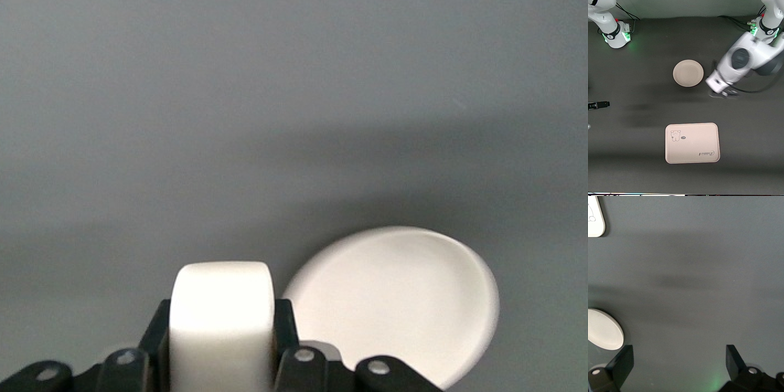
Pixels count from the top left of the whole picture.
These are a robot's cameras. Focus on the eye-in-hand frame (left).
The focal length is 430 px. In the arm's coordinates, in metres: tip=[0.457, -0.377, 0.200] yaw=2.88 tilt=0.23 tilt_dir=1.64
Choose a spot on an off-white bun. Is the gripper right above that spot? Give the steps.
Off-white bun: pixel (221, 342)
Where the gripper would land: (227, 341)
Error right in the image: about -0.002 m
Error up in the image: about 0.023 m
Image right, in the arm's axes = (cos(yaw), sin(yaw)) = (cos(2.88), sin(2.88)) = (-0.966, 0.259)
Image up, in the arm's axes = (-sin(yaw), cos(yaw)) = (-0.259, -0.966)
Move = error right * image right + error up * image up = -0.002 * (-0.966, 0.259) + 0.023 * (-0.259, -0.966) = (-0.004, -0.023) m
Target = tip + move = (0.457, -0.377) + (-0.004, -0.023) = (0.453, -0.400) m
Length of the move = sqrt((-0.004)^2 + (-0.023)^2) = 0.023 m
Lined up (within 0.02 m)? 0.023 >= 0.02, so no
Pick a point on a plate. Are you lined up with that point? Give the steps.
Plate: pixel (406, 304)
Where the gripper would land: (227, 341)
Error right in the image: about 0.173 m
Error up in the image: about -0.136 m, after correcting for the viewing angle (in raw pixels, the point is above the landing spot)
Image right, in the arm's axes = (cos(yaw), sin(yaw)) = (cos(2.88), sin(2.88)) = (-0.966, 0.259)
Image up, in the arm's axes = (-sin(yaw), cos(yaw)) = (-0.259, -0.966)
Move = error right * image right + error up * image up = 0.173 * (-0.966, 0.259) + (-0.136) * (-0.259, -0.966) = (-0.132, 0.176) m
Target = tip + move = (0.457, -0.377) + (-0.132, 0.176) = (0.325, -0.201) m
Length of the move = sqrt((-0.132)^2 + 0.176^2) = 0.220 m
Lined up (within 0.02 m)? 0.220 >= 0.02, so no
